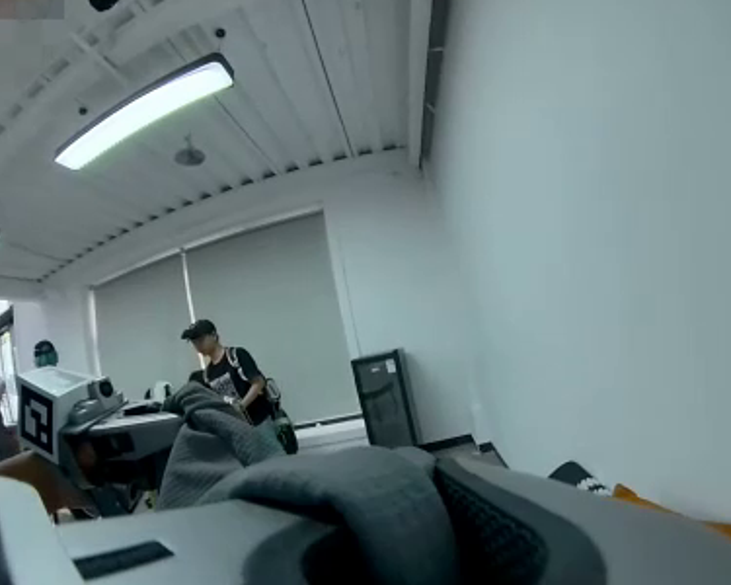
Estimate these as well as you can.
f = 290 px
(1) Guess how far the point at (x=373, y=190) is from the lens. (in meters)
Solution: 2.856 meters.
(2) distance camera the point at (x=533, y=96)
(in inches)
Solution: 27.6 inches.
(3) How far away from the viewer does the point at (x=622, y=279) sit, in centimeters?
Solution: 49.1 centimeters.
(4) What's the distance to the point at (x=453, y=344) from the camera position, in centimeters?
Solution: 251.7 centimeters.
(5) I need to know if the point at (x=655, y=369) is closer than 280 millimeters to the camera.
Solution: Nope.
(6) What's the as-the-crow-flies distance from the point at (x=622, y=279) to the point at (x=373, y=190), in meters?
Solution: 2.603 meters.
